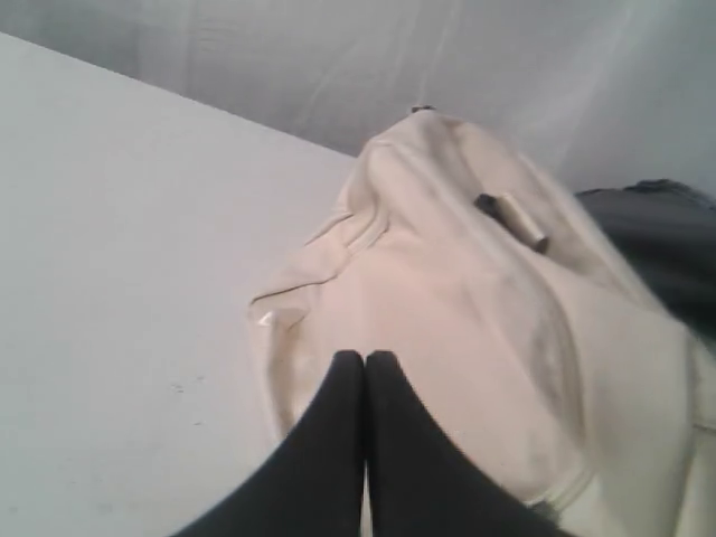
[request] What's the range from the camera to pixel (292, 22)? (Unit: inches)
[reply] approximately 29 inches
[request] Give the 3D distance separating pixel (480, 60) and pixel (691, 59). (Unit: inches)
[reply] approximately 11 inches
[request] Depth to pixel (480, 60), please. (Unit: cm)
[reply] approximately 76 centimeters
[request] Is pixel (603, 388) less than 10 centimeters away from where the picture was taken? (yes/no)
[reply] no
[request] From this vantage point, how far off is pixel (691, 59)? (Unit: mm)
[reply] approximately 725 millimeters
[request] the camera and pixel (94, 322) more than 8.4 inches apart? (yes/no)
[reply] yes
